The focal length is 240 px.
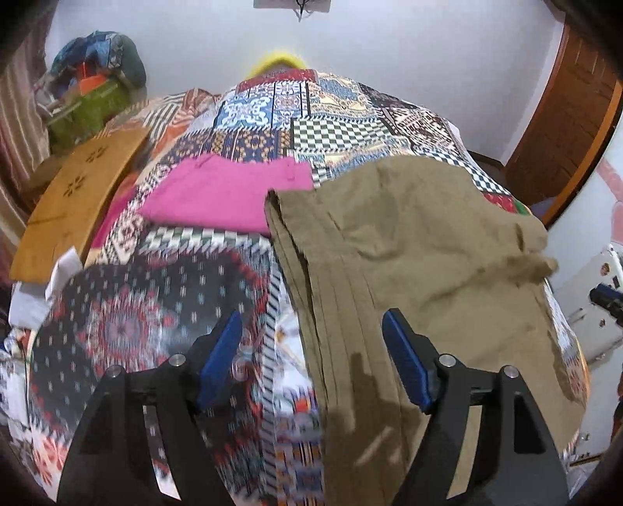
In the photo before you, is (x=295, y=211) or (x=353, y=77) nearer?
(x=295, y=211)

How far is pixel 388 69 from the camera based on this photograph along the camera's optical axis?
1.138 m

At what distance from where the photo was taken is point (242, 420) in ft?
0.517

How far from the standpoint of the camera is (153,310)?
171mm

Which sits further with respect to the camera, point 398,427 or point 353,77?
point 353,77

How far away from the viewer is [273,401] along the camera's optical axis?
17.1cm

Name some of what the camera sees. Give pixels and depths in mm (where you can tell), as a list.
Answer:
- khaki pants (421,241): 245 mm
- green basket (84,113)

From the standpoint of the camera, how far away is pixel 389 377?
5.11 inches

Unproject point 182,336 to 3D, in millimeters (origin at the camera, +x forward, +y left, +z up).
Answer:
(169, 109, -72)

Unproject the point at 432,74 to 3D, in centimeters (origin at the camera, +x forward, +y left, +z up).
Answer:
(113.5, -81.4, 119.7)

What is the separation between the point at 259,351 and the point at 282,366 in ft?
0.084

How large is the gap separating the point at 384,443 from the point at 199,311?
17.7 cm

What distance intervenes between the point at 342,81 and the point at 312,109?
0.777 ft

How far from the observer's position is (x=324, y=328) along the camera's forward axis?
0.182 metres

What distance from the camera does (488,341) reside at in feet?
0.516

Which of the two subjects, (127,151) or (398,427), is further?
(127,151)

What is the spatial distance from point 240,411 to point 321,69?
1575mm

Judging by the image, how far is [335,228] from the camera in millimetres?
256
